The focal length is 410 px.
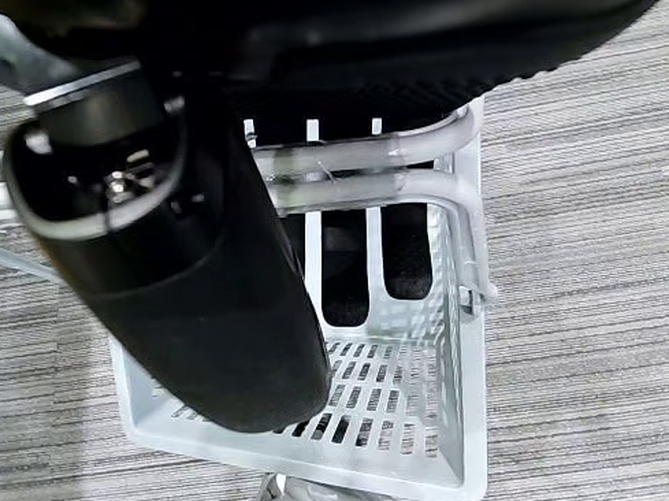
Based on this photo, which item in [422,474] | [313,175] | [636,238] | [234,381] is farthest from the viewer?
[636,238]

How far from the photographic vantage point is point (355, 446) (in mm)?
275

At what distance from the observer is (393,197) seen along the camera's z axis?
11.4 centimetres

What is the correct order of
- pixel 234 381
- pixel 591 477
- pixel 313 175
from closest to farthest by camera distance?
pixel 234 381 < pixel 313 175 < pixel 591 477

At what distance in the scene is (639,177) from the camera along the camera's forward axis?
650 millimetres

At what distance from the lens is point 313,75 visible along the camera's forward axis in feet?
0.19

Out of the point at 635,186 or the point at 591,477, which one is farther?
the point at 635,186

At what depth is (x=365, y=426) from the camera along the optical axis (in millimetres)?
307

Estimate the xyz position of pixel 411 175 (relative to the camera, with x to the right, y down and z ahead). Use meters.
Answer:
(0.021, -0.021, 0.114)

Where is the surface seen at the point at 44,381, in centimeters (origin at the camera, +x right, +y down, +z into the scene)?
(-46.0, 20.7, 63.4)

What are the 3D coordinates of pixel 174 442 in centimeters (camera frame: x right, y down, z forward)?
(-11.2, 13.4, 28.4)

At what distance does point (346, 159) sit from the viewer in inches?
4.32

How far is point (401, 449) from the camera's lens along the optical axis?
27.2cm

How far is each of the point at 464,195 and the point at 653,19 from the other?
2.858 feet

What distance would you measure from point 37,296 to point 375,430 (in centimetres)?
65.4

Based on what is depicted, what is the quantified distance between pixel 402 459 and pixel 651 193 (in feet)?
2.01

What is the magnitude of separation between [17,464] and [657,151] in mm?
1087

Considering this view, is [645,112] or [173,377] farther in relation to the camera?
[645,112]

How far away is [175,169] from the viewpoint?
0.05 metres

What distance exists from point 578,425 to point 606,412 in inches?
1.62

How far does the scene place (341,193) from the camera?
0.367 feet

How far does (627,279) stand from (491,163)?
9.93 inches

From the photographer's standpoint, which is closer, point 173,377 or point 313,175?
point 173,377
